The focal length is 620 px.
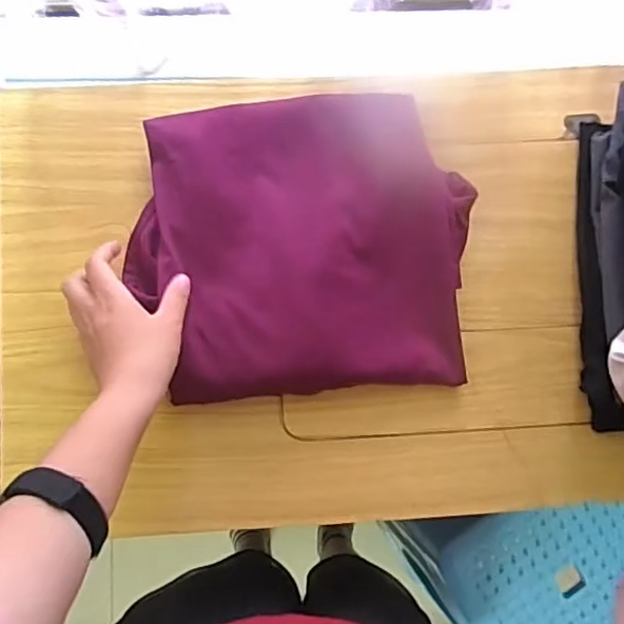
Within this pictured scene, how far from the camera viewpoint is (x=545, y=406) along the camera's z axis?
1.930ft

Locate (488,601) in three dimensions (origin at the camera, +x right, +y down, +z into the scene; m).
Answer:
(0.236, 0.387, 0.830)

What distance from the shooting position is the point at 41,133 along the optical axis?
603 mm

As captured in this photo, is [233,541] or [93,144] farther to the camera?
[233,541]

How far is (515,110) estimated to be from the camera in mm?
623

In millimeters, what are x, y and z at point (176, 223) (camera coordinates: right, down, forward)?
(-123, -80, 564)

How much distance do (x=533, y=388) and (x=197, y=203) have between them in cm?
35.9

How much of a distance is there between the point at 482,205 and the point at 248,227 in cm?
23.2

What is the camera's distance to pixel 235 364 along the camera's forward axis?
56.0 centimetres

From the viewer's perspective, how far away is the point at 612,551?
845 millimetres

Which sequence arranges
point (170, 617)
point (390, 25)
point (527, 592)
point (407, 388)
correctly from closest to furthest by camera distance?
point (407, 388), point (390, 25), point (170, 617), point (527, 592)

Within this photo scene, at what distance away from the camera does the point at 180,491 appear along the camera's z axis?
0.567 m

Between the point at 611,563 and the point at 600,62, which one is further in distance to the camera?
the point at 611,563

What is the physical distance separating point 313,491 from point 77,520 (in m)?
0.242

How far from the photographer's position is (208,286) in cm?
56.1

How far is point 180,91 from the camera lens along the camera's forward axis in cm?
61.4

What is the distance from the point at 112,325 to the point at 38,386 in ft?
0.453

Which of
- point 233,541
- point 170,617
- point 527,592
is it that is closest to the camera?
point 170,617

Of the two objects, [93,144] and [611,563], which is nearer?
[93,144]

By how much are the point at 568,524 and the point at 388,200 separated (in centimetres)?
54.9

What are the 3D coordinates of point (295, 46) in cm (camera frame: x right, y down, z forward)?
(-1.8, -28.6, 67.0)

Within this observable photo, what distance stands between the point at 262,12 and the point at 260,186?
0.669ft

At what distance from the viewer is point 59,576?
353 millimetres
